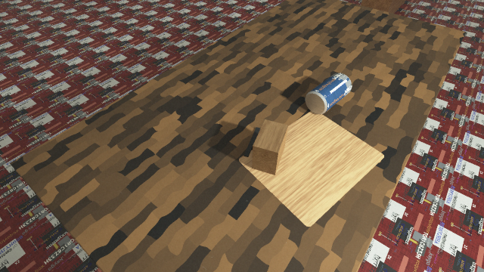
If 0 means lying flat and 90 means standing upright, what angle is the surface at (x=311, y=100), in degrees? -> 90
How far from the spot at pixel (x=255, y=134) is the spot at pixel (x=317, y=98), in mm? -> 179
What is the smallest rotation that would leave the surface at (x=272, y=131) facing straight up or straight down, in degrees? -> 0
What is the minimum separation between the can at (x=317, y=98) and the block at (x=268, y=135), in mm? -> 145
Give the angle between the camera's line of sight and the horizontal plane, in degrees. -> 47
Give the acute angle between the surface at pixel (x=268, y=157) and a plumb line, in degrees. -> 0
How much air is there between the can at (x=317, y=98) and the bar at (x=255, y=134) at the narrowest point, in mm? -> 144
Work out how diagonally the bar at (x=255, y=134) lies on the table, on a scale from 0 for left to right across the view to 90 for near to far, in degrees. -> 71
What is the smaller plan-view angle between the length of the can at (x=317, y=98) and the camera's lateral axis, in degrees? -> 44
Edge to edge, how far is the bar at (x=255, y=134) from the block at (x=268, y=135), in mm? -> 18
